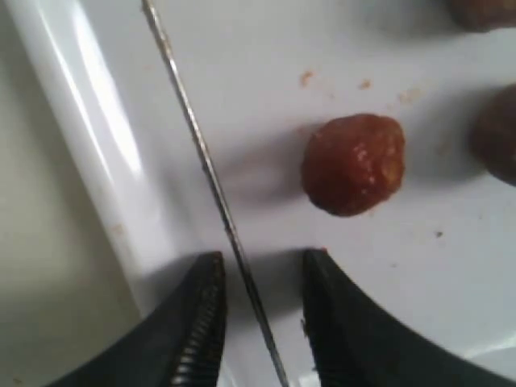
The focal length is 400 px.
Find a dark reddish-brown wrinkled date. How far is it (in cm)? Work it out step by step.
Position in the image: (353, 163)
Edges: (301, 165), (404, 165)
Size in the image = 404 - 301 = 103 px
Actual size ≈ 2.4 cm
Distance from the camera = focal length * actual size / size in the image = 400 * 2.4 / 103 = 9.3 cm
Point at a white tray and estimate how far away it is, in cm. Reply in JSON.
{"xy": [244, 54], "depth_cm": 10.2}
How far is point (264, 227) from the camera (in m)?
0.117
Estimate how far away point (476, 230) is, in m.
0.121
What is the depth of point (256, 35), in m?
0.101
